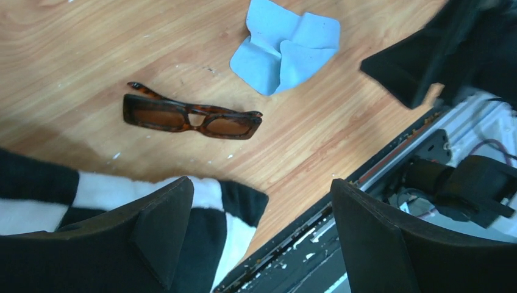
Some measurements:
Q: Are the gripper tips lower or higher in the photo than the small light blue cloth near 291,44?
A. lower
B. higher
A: A.
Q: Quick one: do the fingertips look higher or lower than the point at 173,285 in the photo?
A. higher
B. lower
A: A.
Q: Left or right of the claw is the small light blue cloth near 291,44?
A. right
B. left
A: A.
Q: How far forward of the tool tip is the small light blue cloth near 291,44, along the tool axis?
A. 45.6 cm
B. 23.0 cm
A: B.
